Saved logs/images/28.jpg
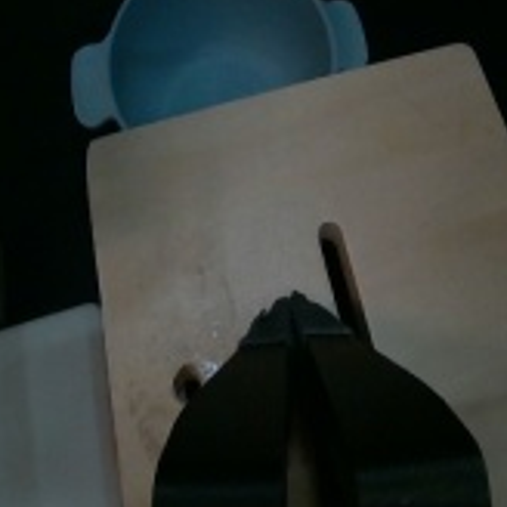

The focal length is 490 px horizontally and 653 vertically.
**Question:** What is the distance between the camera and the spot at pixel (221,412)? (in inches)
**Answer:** About 3.4 inches.

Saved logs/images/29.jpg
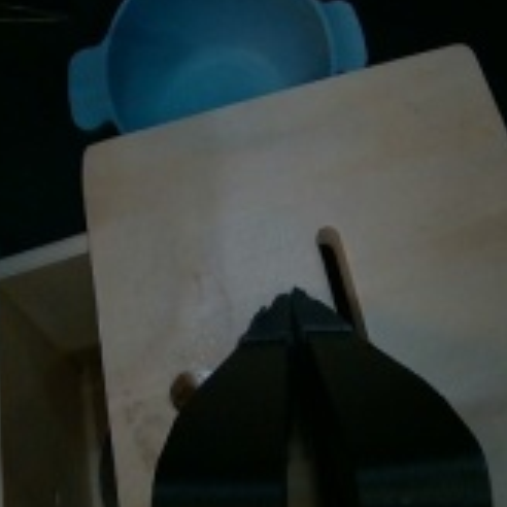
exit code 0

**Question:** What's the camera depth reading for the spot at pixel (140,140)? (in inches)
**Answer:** About 6.1 inches.

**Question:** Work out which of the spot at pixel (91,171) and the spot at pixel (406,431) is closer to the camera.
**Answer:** The spot at pixel (406,431).

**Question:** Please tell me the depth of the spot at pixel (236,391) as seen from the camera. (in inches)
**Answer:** About 3.6 inches.

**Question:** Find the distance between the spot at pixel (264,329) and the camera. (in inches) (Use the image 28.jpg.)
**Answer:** About 4.6 inches.

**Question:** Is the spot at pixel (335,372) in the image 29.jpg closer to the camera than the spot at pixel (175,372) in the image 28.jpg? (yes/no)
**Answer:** Yes.

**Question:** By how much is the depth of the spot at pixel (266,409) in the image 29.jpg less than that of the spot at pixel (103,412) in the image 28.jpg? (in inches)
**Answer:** 3.8 inches.

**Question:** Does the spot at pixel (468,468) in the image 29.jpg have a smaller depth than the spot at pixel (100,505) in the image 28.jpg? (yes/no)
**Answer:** Yes.

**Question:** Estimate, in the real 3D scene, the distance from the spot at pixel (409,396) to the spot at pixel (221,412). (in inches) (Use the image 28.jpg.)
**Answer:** About 1.3 inches.

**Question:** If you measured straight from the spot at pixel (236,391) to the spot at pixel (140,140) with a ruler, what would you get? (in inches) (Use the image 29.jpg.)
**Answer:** About 3.3 inches.

